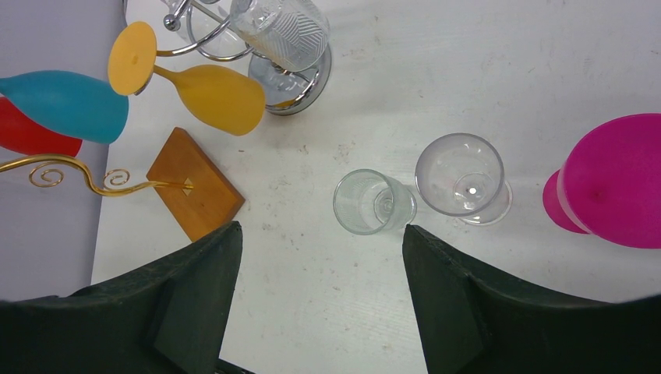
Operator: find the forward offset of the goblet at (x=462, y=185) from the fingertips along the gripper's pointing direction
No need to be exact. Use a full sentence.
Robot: For the fingertips to be even with the goblet at (x=462, y=185), the arm must advance 2 in.
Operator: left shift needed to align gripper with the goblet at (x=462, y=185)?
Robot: no
